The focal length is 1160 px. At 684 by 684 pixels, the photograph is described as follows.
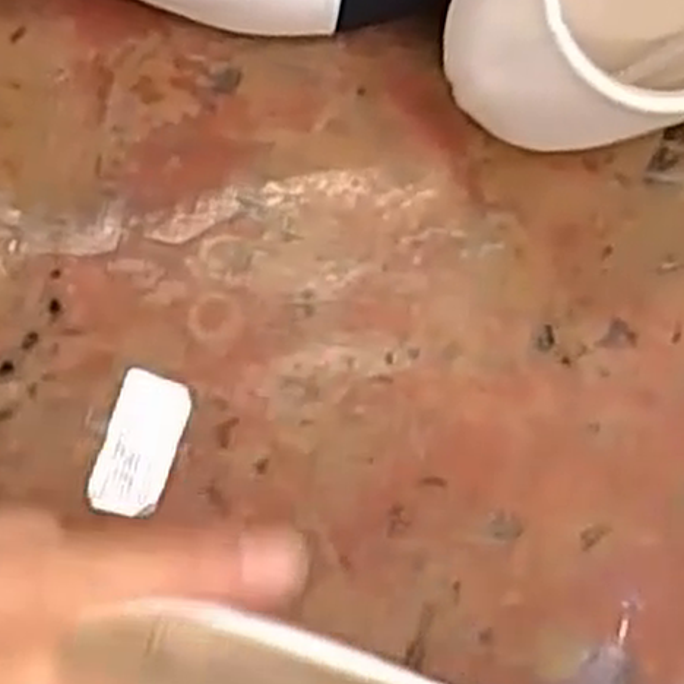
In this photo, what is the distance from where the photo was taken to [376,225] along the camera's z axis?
0.35m

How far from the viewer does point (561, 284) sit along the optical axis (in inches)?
13.60

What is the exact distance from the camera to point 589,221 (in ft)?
1.16

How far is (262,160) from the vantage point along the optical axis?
0.37 meters

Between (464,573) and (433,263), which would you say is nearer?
(464,573)

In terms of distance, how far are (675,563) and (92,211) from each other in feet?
0.66

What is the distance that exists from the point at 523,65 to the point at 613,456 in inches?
4.45

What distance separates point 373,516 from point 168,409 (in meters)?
0.07

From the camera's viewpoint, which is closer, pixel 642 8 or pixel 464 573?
pixel 464 573

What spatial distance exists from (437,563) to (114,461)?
0.09m

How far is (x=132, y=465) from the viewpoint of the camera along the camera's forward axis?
33.3cm

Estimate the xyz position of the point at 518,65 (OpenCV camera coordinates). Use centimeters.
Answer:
(4.7, -7.4, 30.2)

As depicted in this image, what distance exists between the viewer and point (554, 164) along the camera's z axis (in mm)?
362

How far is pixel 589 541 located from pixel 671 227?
10.2cm

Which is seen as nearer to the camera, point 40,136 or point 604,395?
point 604,395

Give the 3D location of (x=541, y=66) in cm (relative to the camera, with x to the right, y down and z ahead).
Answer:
(5.3, -7.3, 29.9)

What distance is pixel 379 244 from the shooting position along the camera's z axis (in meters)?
0.35

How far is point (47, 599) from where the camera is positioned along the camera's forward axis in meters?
0.25

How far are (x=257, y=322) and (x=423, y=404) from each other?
55 millimetres

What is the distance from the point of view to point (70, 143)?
1.210ft

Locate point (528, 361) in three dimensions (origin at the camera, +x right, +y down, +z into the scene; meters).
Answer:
(0.055, 0.006, 0.338)
